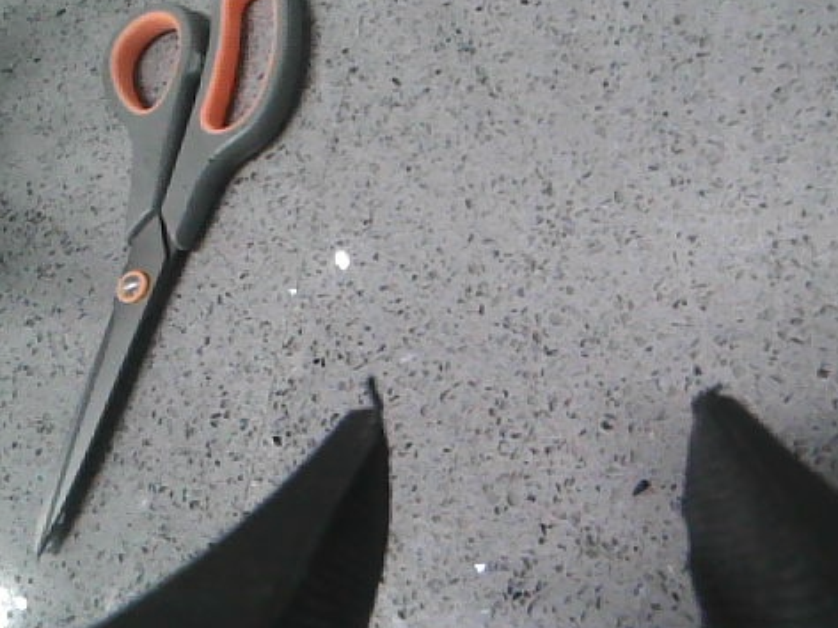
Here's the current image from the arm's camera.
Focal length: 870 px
Prompt: How much more must the gripper move forward for its fingers to be level with the scissors handle @ 221,142? A rough figure will do. Spell it out.
Response: seven inches

Prompt: Operator check: the scissors handle @ 221,142 left or right of TCP?
Response: left

